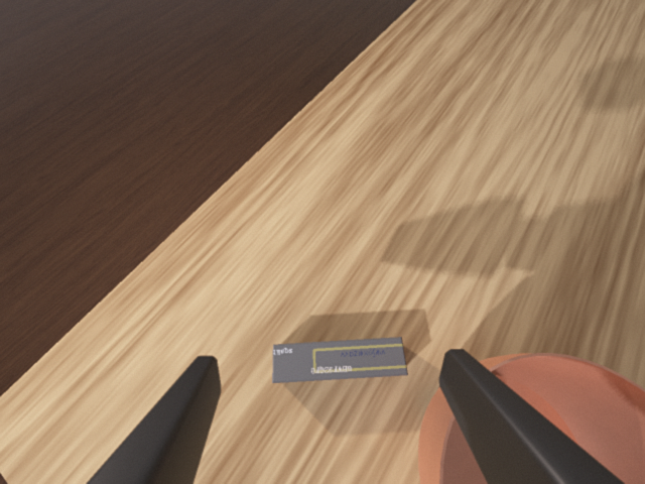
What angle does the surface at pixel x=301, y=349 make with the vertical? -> 88 deg
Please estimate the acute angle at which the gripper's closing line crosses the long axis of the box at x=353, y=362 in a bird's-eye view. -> 2 deg
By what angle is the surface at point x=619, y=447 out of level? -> 76 deg
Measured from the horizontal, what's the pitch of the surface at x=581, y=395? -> 77 deg
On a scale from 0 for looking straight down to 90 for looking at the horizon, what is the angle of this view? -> 24 deg
